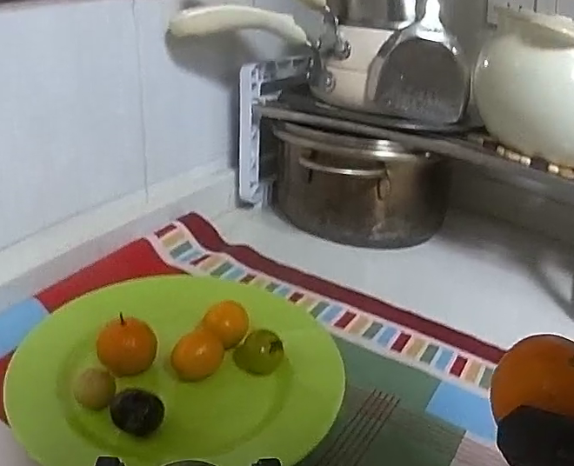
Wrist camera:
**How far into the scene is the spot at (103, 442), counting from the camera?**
About 27.9 cm from the camera.

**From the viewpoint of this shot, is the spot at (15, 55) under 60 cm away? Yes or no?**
yes

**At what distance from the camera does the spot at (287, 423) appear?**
It's about 30.1 cm away.

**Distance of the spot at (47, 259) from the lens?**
It's about 40.4 cm away.

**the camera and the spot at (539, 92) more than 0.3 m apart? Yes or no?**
yes

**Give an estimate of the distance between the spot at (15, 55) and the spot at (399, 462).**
Somewhere around 38.5 cm.

